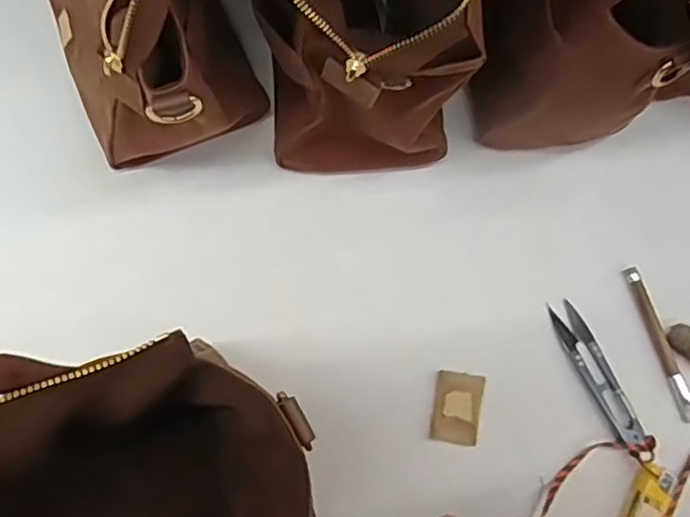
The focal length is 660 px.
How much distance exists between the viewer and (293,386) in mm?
469

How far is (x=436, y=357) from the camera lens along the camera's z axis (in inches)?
19.05

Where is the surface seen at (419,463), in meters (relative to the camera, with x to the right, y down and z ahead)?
(0.050, 0.138, 0.445)

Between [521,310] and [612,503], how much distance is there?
0.14 meters

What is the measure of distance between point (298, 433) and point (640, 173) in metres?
0.38

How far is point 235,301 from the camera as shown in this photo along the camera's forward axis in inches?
19.57

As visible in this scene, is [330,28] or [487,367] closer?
[330,28]

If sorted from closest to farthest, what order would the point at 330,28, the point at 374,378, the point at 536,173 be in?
the point at 330,28 < the point at 374,378 < the point at 536,173

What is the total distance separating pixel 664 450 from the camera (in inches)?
17.84

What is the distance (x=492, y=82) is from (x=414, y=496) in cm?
29.0

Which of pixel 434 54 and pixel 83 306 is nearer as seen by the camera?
pixel 434 54

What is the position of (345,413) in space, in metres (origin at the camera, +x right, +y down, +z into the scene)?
(0.000, 0.109, 0.462)

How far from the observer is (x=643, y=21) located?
38.6cm

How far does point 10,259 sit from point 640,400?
1.514 feet

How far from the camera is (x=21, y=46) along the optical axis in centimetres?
51.0

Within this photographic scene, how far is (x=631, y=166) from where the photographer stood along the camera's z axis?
0.53 metres

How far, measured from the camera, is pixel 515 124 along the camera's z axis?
0.47 metres

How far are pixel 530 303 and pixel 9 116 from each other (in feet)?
1.38

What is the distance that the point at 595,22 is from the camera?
0.36 meters

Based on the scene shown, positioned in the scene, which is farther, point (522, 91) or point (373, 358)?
point (373, 358)

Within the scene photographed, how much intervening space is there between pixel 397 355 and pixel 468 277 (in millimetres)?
84

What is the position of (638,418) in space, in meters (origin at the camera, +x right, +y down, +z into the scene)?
(0.199, 0.108, 0.458)

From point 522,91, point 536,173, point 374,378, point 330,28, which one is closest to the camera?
point 330,28
